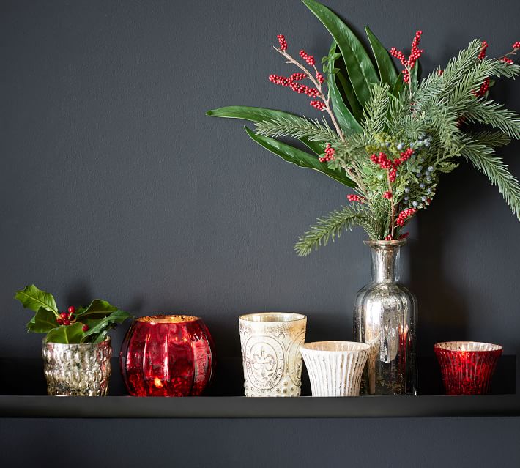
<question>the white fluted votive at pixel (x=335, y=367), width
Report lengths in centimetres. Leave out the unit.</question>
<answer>6.2</answer>
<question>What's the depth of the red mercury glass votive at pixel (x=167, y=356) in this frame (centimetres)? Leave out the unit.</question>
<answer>102.1</answer>
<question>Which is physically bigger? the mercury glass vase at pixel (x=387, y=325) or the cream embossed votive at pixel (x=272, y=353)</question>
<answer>mercury glass vase</answer>
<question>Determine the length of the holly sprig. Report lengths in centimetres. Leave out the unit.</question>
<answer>13.2</answer>
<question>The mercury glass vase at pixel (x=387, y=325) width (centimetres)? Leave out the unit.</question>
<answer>6.8</answer>
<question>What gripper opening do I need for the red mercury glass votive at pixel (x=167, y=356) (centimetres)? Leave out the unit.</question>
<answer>10.3</answer>
